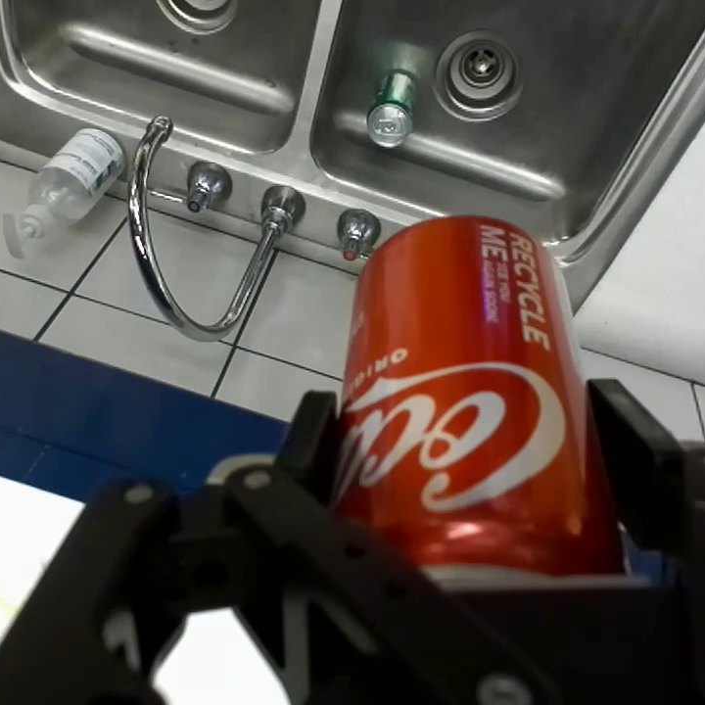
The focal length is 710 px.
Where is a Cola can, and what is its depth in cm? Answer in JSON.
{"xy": [469, 466], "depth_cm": 12.7}
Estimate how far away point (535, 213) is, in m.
0.943
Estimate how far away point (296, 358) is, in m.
0.865
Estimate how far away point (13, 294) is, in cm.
82.9
